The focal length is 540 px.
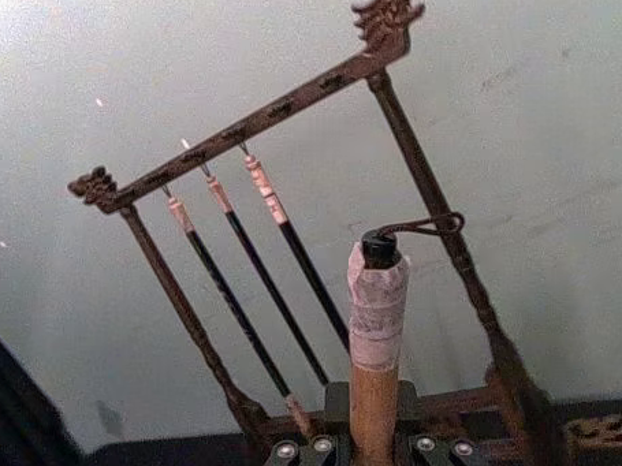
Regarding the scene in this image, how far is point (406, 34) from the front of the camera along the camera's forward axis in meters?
0.29

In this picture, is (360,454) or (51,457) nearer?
(360,454)

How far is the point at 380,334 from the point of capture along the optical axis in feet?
0.40

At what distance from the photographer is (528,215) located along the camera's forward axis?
0.41 m

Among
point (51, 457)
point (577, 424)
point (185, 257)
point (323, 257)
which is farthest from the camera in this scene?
point (51, 457)

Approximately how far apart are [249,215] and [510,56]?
29.5cm

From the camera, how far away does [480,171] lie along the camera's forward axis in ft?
1.37

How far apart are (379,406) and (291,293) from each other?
1.448 ft

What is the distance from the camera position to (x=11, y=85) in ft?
2.11

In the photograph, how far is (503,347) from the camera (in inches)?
13.38

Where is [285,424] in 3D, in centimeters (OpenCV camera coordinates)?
(-2.2, 16.5, 46.8)

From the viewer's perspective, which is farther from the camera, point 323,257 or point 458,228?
point 323,257

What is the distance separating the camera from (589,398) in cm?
45.8

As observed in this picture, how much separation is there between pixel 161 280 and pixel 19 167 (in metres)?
0.37

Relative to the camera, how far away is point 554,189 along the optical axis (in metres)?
0.39

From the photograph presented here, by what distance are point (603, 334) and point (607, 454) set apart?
3.64 inches

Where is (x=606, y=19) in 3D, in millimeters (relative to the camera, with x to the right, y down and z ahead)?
(190, -138, 331)

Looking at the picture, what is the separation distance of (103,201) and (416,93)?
267 mm

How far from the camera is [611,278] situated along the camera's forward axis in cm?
40.3

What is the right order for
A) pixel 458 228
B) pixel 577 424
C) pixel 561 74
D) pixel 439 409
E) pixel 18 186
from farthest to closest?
pixel 18 186 > pixel 577 424 > pixel 439 409 > pixel 561 74 > pixel 458 228

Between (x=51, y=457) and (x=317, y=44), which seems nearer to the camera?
(x=317, y=44)

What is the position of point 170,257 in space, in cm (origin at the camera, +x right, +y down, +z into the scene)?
(-16.5, 2.9, 64.6)

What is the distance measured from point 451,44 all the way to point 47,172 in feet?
1.74
